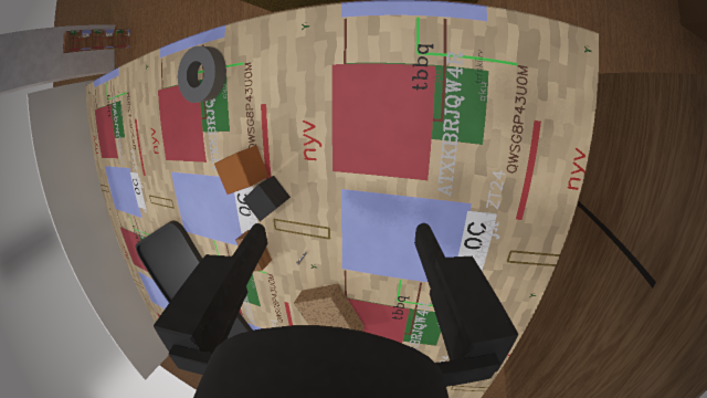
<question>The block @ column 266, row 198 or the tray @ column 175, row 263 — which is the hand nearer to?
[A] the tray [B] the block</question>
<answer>B</answer>
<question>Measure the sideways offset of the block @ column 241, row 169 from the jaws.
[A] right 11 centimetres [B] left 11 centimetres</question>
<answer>B</answer>
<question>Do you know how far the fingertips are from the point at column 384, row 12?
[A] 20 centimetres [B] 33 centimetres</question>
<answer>A</answer>
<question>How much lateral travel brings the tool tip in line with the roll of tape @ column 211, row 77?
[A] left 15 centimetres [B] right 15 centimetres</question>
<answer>A</answer>
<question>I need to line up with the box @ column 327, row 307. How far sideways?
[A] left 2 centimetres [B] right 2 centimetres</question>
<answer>A</answer>
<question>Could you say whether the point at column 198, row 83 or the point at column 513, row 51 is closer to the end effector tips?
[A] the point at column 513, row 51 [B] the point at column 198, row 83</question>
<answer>A</answer>
